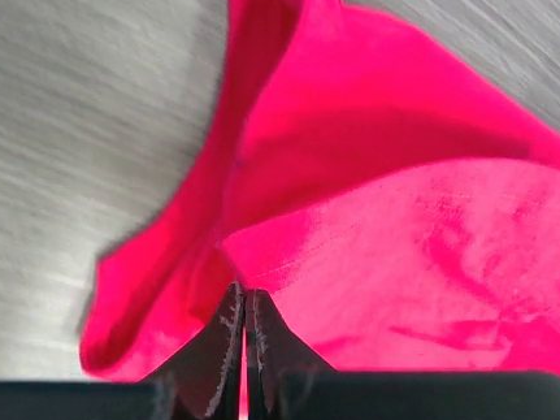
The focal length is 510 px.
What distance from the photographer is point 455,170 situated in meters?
0.218

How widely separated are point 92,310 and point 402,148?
0.503 ft

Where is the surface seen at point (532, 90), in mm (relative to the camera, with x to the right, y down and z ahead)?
(134, -64, 279)

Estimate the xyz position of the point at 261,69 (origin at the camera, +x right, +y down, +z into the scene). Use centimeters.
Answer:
(-0.7, -5.5, 20.2)

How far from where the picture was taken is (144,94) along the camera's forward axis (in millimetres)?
201

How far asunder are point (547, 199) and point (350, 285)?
93mm

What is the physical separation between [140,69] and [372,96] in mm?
95

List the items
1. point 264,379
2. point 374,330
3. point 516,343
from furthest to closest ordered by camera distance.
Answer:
point 516,343 → point 374,330 → point 264,379

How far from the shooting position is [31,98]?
0.185m

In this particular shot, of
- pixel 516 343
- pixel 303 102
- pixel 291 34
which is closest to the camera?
pixel 291 34

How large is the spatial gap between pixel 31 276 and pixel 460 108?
0.204 metres

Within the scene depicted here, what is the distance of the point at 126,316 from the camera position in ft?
0.706

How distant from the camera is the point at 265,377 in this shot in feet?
0.253

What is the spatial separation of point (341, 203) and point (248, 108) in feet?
0.179

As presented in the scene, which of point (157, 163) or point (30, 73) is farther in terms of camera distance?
point (157, 163)

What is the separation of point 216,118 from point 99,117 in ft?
0.155

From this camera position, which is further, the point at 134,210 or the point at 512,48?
the point at 512,48

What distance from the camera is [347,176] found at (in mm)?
227

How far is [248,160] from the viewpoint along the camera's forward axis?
0.692ft

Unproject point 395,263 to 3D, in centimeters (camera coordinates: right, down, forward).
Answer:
(5.3, 2.5, 23.6)

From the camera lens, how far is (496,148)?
262mm

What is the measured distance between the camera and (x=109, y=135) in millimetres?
200

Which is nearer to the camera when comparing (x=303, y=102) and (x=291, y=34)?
(x=291, y=34)
